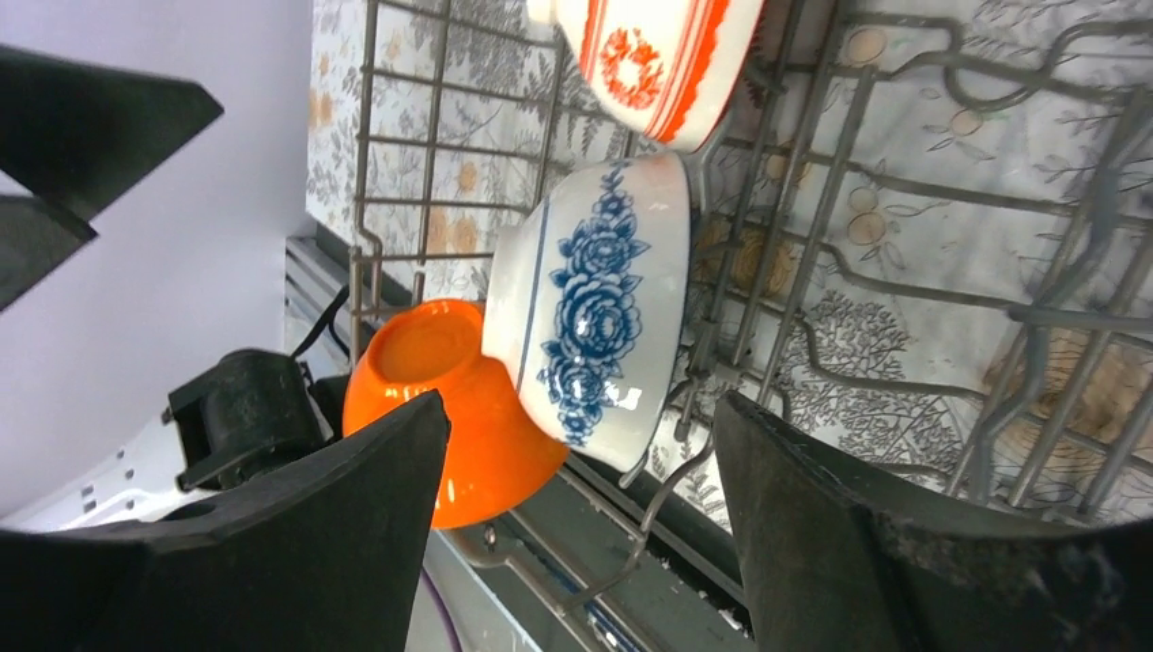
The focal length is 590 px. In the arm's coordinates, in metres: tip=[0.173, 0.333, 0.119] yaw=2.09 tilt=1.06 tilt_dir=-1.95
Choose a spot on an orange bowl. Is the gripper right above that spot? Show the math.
Orange bowl: at (422, 356)
Where the gripper would land: (659, 386)
Gap right in the picture ≈ -0.122 m
Gap up in the picture ≈ -0.004 m
Picture right, in the arm's axes = (cos(yaw), sin(yaw)) = (cos(2.09), sin(2.09)) = (-0.496, 0.868)
Picture up, in the arm's axes = (-sin(yaw), cos(yaw)) = (-0.868, -0.496)
Move = gap right · picture right + gap up · picture up = -0.122 · (-0.496, 0.868) + (-0.004) · (-0.868, -0.496) = (0.064, -0.104) m
New position = tip + move = (0.173, 0.333) + (0.064, -0.104) = (0.237, 0.229) m
Length of the move = √(0.064² + (-0.104)²) = 0.122 m
Lined up (within 0.02 m)? 0.122 ≥ 0.02, so no
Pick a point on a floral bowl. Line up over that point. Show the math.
Floral bowl: at (590, 264)
Where the gripper would land: (659, 386)
Gap right in the picture ≈ -0.018 m
Gap up in the picture ≈ 0.035 m
Picture right, in the arm's axes = (cos(yaw), sin(yaw)) = (cos(2.09), sin(2.09)) = (-0.496, 0.868)
Picture up, in the arm's axes = (-sin(yaw), cos(yaw)) = (-0.868, -0.496)
Move = gap right · picture right + gap up · picture up = -0.018 · (-0.496, 0.868) + 0.035 · (-0.868, -0.496) = (-0.021, -0.033) m
New position = tip + move = (0.173, 0.333) + (-0.021, -0.033) = (0.152, 0.300) m
Length of the move = √((-0.021)² + (-0.033)²) = 0.039 m
Lined up before moving (within 0.02 m)? 0.039 ≥ 0.02, so no
